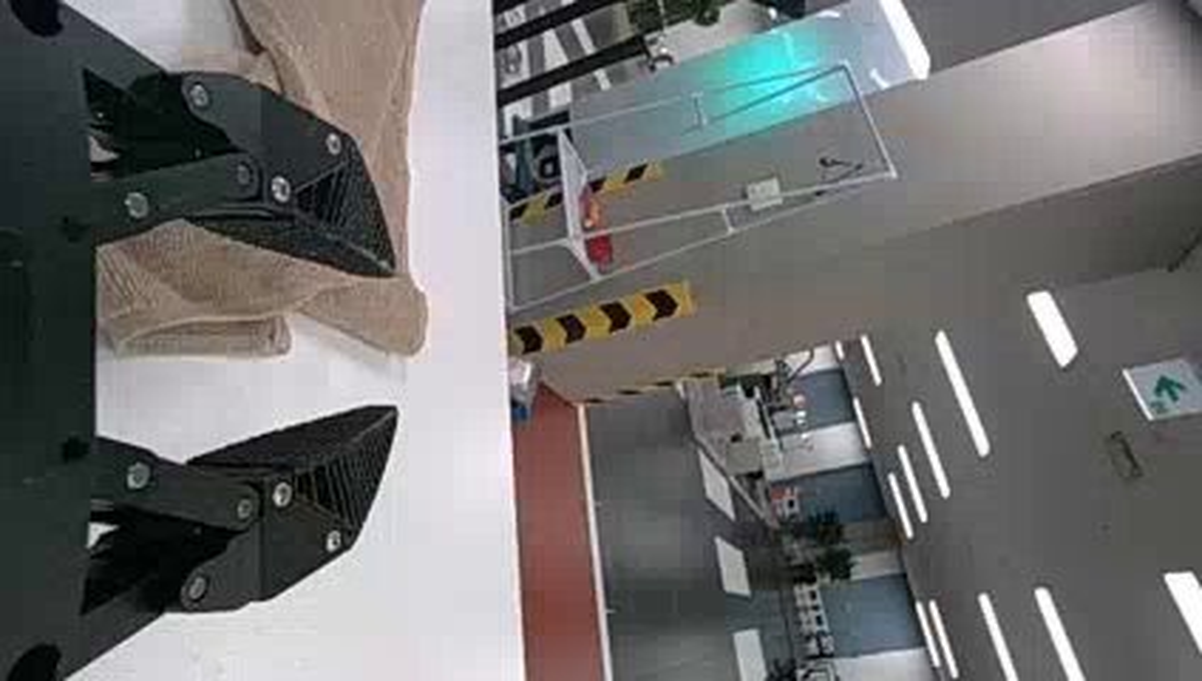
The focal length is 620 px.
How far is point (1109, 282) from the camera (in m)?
3.02
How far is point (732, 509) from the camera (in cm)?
855.8
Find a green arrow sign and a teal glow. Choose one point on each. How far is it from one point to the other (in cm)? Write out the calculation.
Green arrow sign: at (1169, 390), depth ≈ 247.6 cm
Teal glow: at (772, 66), depth ≈ 264.5 cm
Offset across the image ≈ 209.0 cm
Depth offset = 264.5 - 247.6 = 16.9 cm
Total distance = √(offset across the image² + depth offset²) = √(209.0² + 16.9²) = 209.7 cm
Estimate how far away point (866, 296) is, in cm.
247.0
